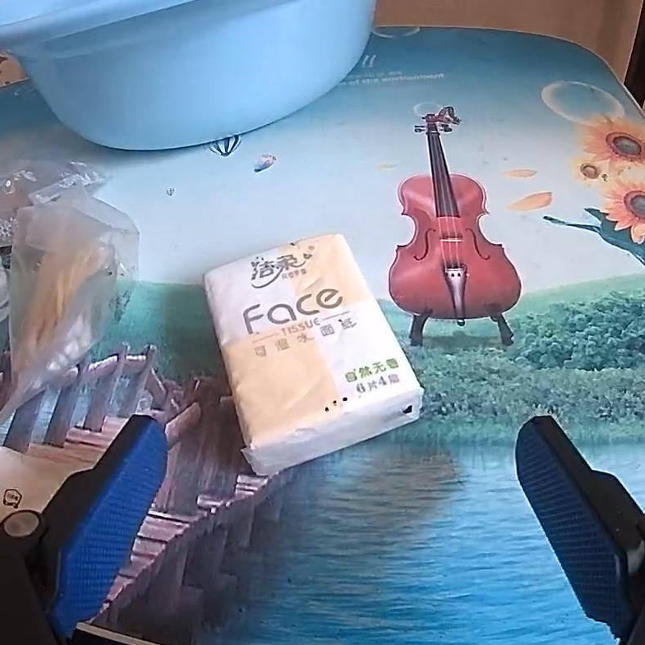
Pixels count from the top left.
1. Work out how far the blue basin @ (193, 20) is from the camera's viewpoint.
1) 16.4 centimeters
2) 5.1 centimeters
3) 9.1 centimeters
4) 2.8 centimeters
1)
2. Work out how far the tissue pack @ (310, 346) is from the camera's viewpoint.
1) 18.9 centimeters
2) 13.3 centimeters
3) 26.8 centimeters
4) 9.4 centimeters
2)
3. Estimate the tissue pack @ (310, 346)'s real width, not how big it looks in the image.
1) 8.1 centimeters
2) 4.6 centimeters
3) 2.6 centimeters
2)
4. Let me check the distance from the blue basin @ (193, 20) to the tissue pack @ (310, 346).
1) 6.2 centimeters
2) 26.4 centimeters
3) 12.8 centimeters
3)
